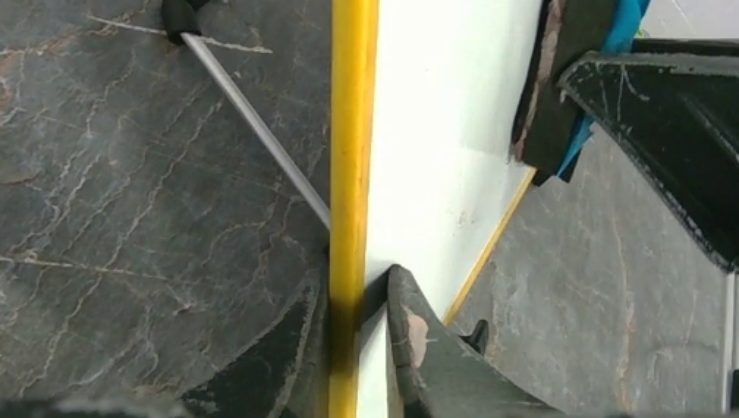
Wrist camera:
Taking depth into account, the spot at pixel (313,100) and the spot at pixel (128,93) are 0.07 m apart.
Looking through the camera, the spot at pixel (128,93) is about 0.19 m away.
From where the picture was taken, the spot at pixel (335,157) is about 0.11 m away.
The straight-line distance between the spot at pixel (53,138) and the spot at pixel (326,173) is 0.10 m.
Looking through the camera, the spot at pixel (684,276) is about 0.46 m away.
Of the spot at pixel (53,138) and the spot at pixel (326,173), the one with the larger depth is the spot at pixel (326,173).
The straight-line distance between the spot at pixel (494,302) and the spot at pixel (335,157) is 0.19 m.
